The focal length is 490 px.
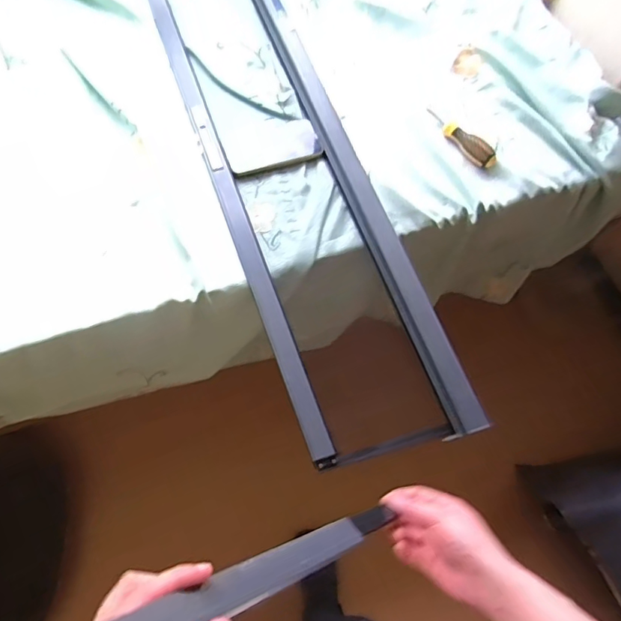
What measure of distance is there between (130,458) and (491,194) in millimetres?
1070

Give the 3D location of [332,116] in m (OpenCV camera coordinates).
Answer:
(0.030, -0.324, 0.880)

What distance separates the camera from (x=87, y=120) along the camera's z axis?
81.0cm

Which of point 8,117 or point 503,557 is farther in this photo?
point 8,117

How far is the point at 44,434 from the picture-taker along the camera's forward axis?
47.27 inches

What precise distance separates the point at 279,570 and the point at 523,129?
86.4cm

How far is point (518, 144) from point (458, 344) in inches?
41.38

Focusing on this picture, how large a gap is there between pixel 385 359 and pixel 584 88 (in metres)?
0.599

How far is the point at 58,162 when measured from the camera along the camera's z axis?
775 mm

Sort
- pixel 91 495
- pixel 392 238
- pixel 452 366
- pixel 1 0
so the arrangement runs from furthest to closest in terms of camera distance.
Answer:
1. pixel 91 495
2. pixel 1 0
3. pixel 392 238
4. pixel 452 366

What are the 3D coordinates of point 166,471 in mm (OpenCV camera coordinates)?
(-414, 465, 1312)

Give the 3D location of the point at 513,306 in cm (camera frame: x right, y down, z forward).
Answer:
(66.3, -0.1, 177.2)

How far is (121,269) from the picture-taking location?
28.20 inches

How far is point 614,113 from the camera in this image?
0.990 meters

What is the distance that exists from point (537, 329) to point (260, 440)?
1.008 meters

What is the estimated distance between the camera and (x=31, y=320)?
0.658 m

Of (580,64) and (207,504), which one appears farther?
(207,504)

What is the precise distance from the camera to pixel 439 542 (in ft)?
1.696

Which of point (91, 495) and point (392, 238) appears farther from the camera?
point (91, 495)

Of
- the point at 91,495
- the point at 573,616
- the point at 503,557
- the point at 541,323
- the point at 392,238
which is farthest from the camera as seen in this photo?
the point at 541,323

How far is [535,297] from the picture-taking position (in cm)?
175.6

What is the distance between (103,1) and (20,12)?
0.154 metres

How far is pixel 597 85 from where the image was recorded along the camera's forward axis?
3.234 feet
